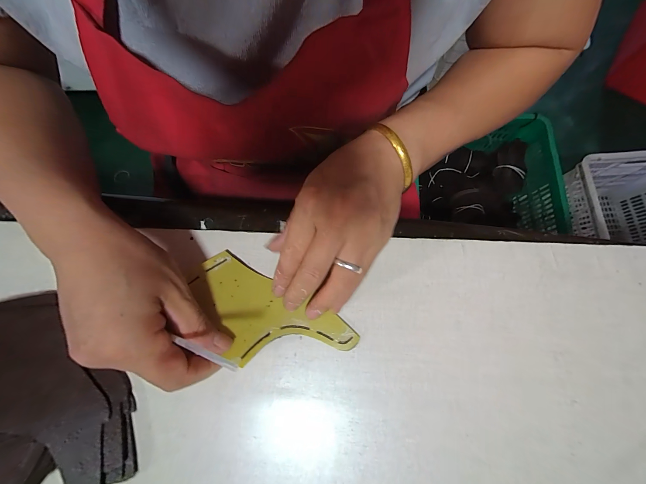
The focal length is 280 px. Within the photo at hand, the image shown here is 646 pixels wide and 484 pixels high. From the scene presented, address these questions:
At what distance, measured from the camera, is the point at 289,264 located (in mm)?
206

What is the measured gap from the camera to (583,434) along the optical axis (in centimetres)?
21.1

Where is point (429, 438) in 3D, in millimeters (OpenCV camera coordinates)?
(81, 151, 211)

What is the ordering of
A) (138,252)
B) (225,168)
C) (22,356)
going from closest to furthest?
(138,252)
(22,356)
(225,168)

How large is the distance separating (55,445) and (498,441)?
31.9 cm

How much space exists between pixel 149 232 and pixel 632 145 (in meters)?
1.64

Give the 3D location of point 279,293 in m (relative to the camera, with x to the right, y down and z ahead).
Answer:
(-0.035, 0.041, 0.223)

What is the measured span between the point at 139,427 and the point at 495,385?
0.28 m

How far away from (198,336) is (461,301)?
0.681ft

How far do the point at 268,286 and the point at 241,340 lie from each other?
4.6cm

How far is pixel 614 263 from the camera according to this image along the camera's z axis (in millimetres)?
243

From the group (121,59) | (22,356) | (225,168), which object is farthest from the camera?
(225,168)

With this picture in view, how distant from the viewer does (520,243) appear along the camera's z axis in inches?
9.67

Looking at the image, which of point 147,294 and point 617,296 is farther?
point 617,296

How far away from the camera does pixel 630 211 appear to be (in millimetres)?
1036

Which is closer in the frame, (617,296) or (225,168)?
(617,296)

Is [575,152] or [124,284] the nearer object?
[124,284]

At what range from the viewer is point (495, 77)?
231 mm

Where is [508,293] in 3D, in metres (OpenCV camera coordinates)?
(0.159, 0.044, 0.236)

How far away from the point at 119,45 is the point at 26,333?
0.22 metres

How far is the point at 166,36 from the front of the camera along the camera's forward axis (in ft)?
0.51

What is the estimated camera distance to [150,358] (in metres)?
0.16

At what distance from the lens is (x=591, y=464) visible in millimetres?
207
